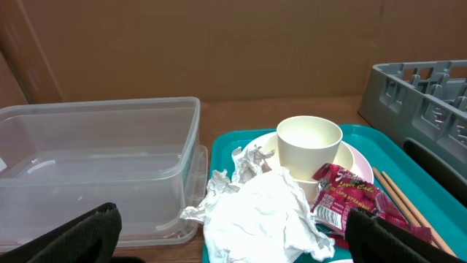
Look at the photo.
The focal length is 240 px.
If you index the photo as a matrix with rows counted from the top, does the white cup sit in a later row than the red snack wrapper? no
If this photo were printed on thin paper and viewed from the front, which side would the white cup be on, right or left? right
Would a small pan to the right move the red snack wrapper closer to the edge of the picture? no
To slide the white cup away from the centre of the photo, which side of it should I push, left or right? left
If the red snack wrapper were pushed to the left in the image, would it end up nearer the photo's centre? yes
